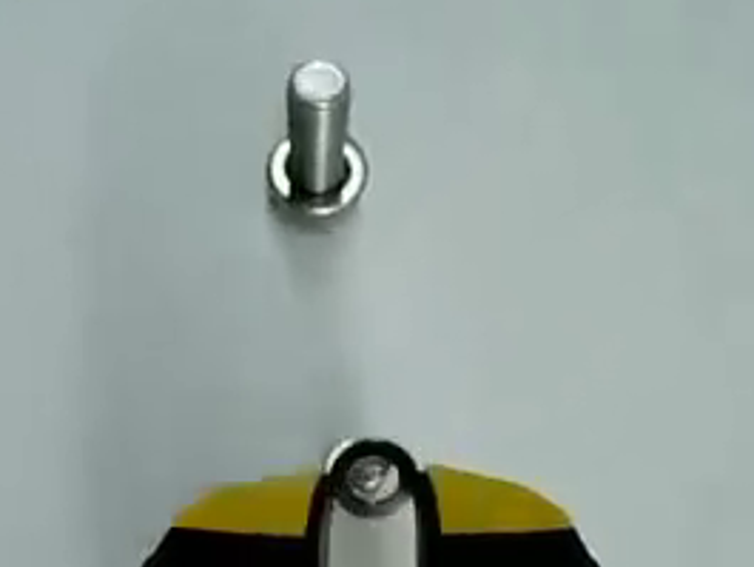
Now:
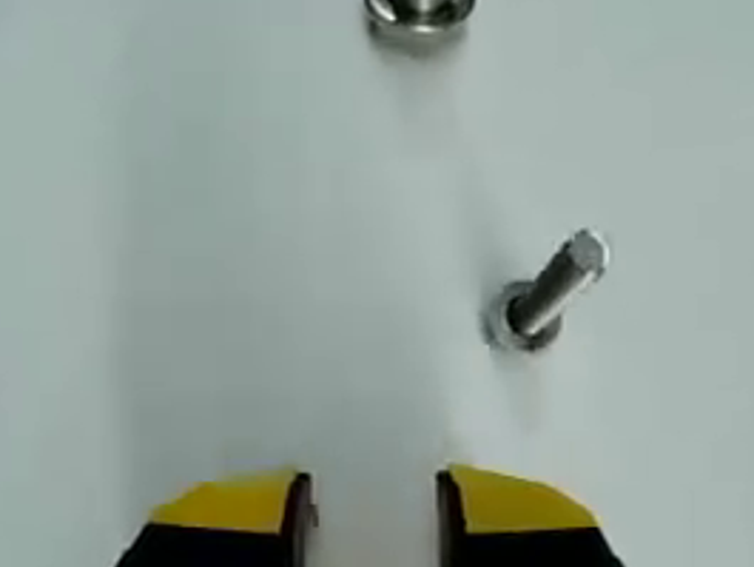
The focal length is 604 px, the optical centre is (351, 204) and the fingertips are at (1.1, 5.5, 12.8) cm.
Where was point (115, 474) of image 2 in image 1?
[67, 521]
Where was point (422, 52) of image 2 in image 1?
[318, 228]
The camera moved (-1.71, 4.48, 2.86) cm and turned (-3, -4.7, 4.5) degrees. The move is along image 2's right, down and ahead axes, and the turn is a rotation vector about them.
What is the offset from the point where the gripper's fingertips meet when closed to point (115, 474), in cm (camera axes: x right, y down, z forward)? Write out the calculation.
Same point in image 1: (67, 521)
Lens distortion: too large to triangulate
Depth ≈ 14.2 cm
Right of the camera ≈ -6.4 cm
Down from the camera ≈ 7.3 cm
Offset = (right, down, depth) - fingertips = (-6.4, 7.3, 14.2) - (1.1, 5.5, 12.8) = (-7.5, 1.8, 1.4) cm
Would the fingertips close on that exact spot? no
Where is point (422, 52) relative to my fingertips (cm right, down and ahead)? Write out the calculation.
Same point in image 1: (318, 228)
Lens distortion: small
With the camera's turn undone = (318, 228) rotated by (3, 4.7, -4.5) degrees = (368, 197)
Disparity in y = 197 - 52 = 145 px
Pixels from centre = 197 - 204 = -7 px
Depth = (focal length × move down - pixels from centre × move ahead) / disparity = (604 × 4.48 - (-7) × 2.86) / 145 = (2705.92 - (-20.02)) / 145 = 2725.94 / 145 = 18.8 cm
Right of the camera = (x - centre x) × depth / focal length = (422 - 351) × 18.8 / 604 = 2.2 cm
Down from the camera = (y - centre y) × depth / focal length = (52 - 204) × 18.8 / 604 = -4.7 cm
Offset = (right, down, depth) - fingertips = (2.2, -4.7, 18.8) - (1.1, 5.5, 12.8) = (1.1, -10.2, 6.0) cm
Would the fingertips close on that exact spot? no
